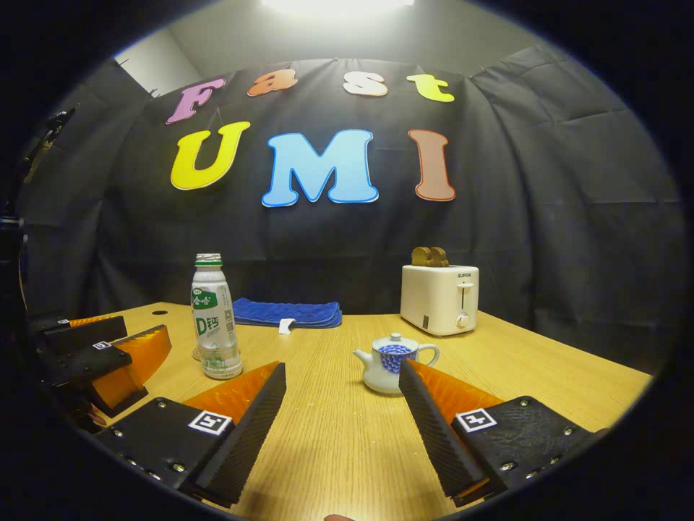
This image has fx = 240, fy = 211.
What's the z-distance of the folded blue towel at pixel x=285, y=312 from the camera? About 58.3 centimetres from the camera.
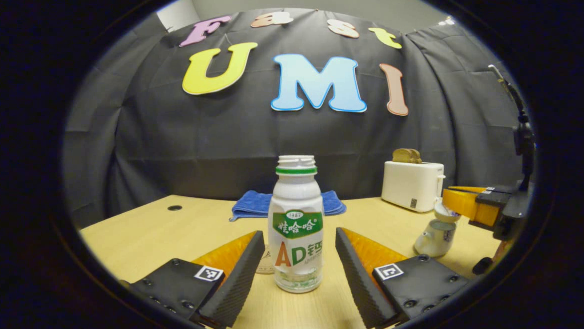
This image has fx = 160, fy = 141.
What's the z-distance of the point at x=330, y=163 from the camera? About 61.1 centimetres from the camera.
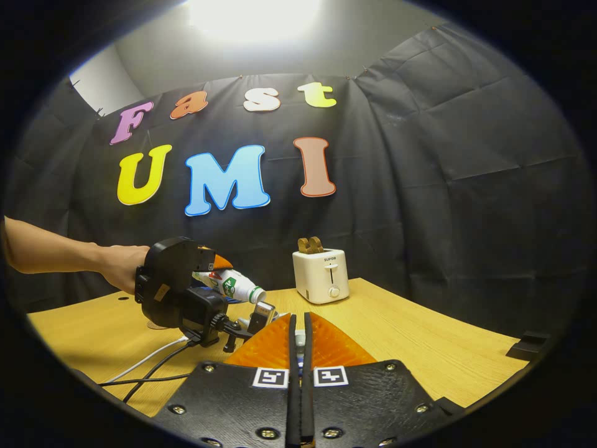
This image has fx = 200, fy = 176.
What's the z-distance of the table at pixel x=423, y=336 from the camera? About 23.4 centimetres from the camera.
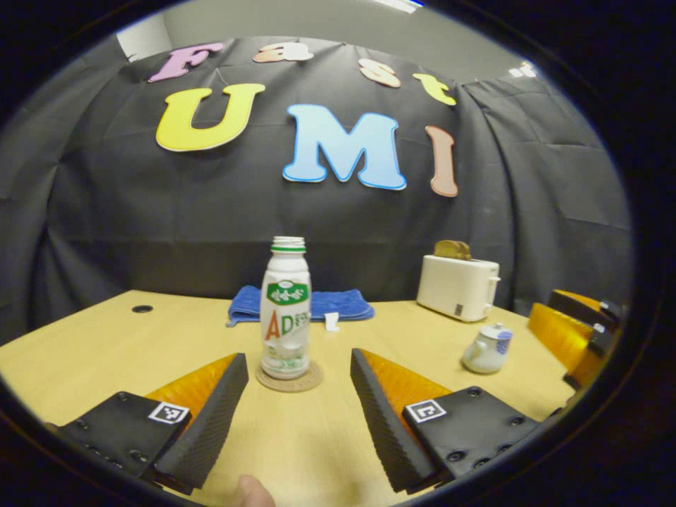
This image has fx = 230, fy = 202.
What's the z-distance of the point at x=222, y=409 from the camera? About 7.0 centimetres from the camera.
